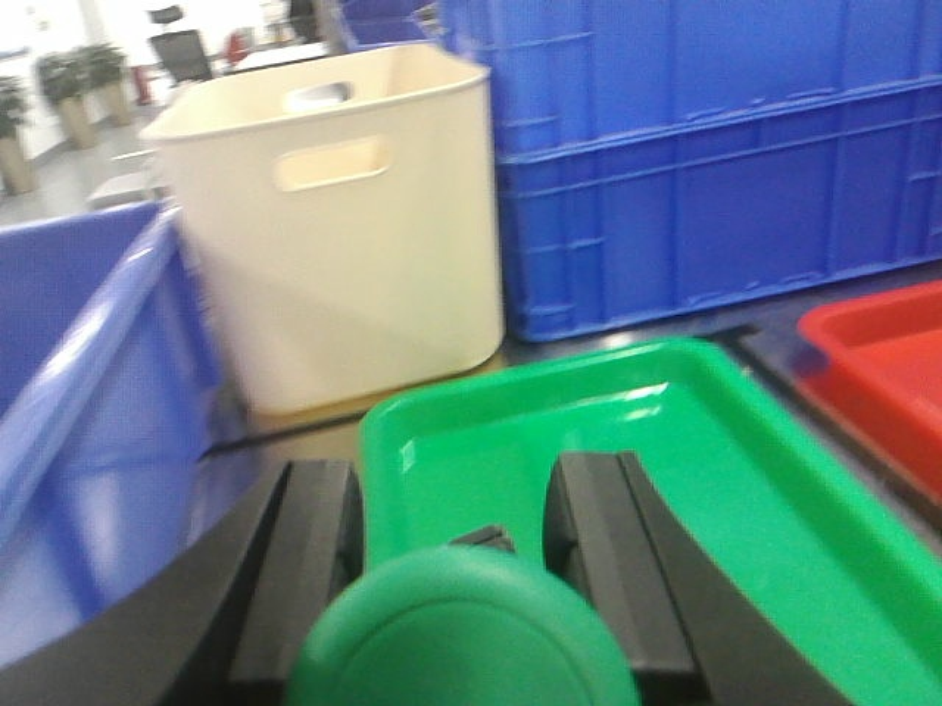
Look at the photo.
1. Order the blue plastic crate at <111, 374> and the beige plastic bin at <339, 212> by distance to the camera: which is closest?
blue plastic crate
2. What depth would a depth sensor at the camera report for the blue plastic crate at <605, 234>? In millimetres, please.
591
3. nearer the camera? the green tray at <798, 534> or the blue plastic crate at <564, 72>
green tray
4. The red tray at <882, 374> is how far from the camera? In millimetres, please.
459
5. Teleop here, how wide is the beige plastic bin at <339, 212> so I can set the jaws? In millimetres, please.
218
